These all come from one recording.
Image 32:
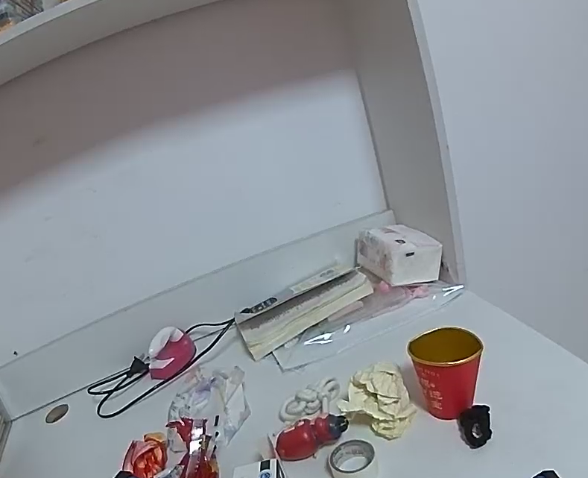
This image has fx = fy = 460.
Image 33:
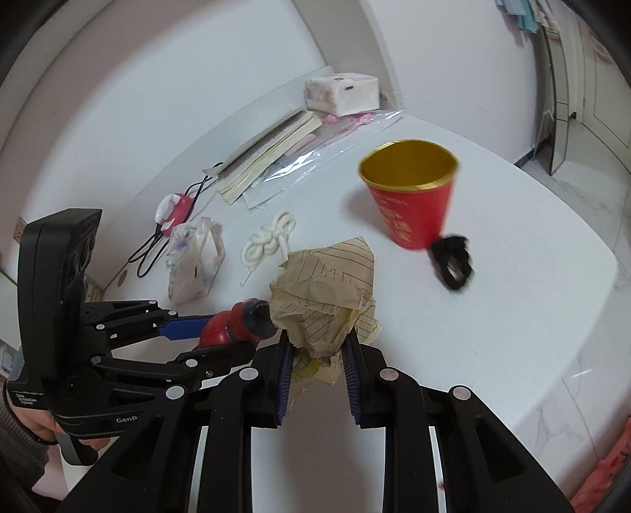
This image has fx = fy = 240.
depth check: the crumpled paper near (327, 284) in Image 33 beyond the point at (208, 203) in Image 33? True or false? False.
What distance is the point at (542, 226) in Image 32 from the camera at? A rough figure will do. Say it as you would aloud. Ninety-five centimetres.
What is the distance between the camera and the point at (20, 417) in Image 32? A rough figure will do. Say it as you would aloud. Sixty-eight centimetres.
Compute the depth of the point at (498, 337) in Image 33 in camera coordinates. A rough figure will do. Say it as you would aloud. Fourteen centimetres.
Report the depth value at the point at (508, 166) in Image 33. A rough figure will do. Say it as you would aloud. Twenty centimetres.
